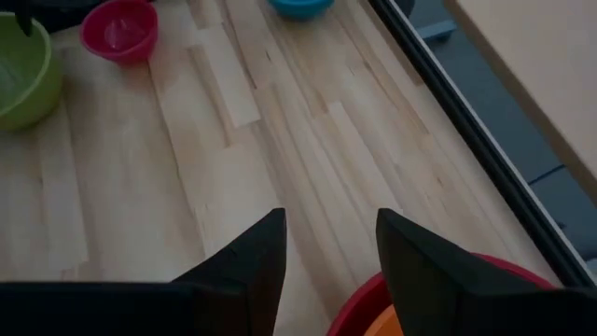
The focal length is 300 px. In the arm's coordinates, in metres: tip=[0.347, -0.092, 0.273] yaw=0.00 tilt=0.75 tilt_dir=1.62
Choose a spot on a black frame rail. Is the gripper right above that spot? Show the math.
Black frame rail: at (556, 252)
Spot straight below the gripper: (319, 272)
Offset right in the image ≈ 0.284 m
Offset up in the image ≈ 0.022 m
Image right, in the arm's axes = (cos(yaw), sin(yaw)) = (cos(0.00), sin(0.00)) = (1.000, 0.000)
Image up, in the arm's axes = (-sin(yaw), cos(yaw)) = (0.000, 1.000)
Move = offset right × image right + offset up × image up = 0.284 × (1.000, 0.000) + 0.022 × (0.000, 1.000) = (0.284, 0.022) m
New position = tip + move = (0.347, -0.092) + (0.284, 0.022) = (0.631, -0.070) m
Length of the move = √(0.284² + 0.022²) = 0.285 m
Lined up (within 0.02 m)? 0.285 ≥ 0.02, so no
